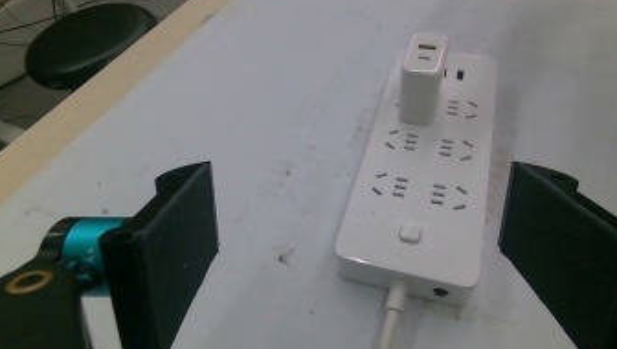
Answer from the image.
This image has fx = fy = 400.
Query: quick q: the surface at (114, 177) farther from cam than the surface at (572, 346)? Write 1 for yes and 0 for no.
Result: 1
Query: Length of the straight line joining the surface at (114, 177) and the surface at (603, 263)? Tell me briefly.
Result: Close to 353 millimetres.
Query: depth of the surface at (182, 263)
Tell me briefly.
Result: Maybe 87 millimetres.
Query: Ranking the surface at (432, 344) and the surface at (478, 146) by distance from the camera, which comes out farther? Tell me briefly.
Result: I think the surface at (478, 146).
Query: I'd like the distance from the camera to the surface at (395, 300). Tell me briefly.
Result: Close to 232 millimetres.
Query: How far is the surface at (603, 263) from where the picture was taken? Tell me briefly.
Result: Roughly 71 millimetres from the viewpoint.
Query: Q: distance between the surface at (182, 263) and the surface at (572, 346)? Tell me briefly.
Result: It's about 235 millimetres.
